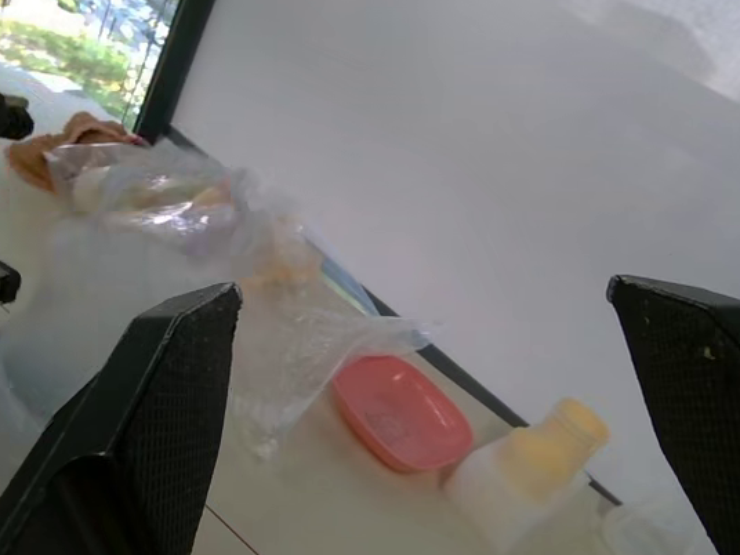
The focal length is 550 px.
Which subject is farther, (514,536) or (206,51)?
(206,51)

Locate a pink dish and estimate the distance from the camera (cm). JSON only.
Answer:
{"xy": [399, 412], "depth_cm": 53.5}

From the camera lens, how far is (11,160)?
1.642 ft

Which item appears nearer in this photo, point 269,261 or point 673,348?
point 673,348

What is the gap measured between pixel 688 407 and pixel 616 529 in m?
0.590

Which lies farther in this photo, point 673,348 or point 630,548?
point 630,548

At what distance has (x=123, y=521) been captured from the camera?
61mm

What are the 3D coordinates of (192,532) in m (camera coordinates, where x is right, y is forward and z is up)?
(-0.025, 0.075, -0.035)

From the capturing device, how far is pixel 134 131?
33.47 inches

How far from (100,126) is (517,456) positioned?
1.655 ft

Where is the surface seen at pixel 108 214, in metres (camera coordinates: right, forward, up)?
(-0.235, 0.485, 0.057)

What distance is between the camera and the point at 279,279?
0.576 meters

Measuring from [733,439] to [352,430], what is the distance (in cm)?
43.4

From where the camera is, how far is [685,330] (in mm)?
80

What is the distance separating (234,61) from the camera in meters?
0.805

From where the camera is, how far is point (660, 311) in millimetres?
87

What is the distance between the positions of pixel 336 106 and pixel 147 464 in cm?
72.8

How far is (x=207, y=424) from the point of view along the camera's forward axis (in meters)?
0.082
